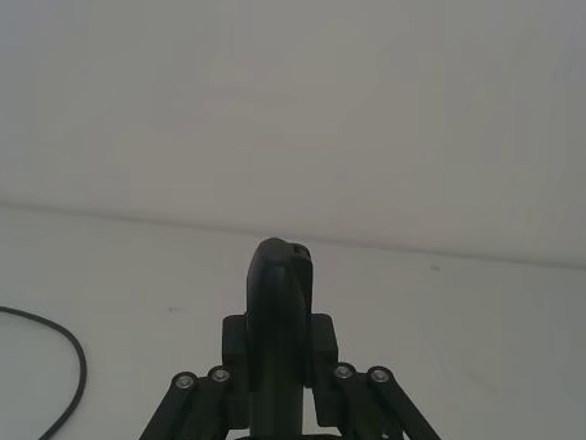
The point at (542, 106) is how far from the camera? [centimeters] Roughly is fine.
approx. 49cm
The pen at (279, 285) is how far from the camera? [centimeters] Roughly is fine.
approx. 15cm
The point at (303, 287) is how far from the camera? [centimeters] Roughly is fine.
approx. 15cm
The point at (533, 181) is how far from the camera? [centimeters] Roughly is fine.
approx. 53cm
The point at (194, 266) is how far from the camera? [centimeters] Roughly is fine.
approx. 51cm
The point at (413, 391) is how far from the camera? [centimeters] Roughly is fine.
approx. 37cm
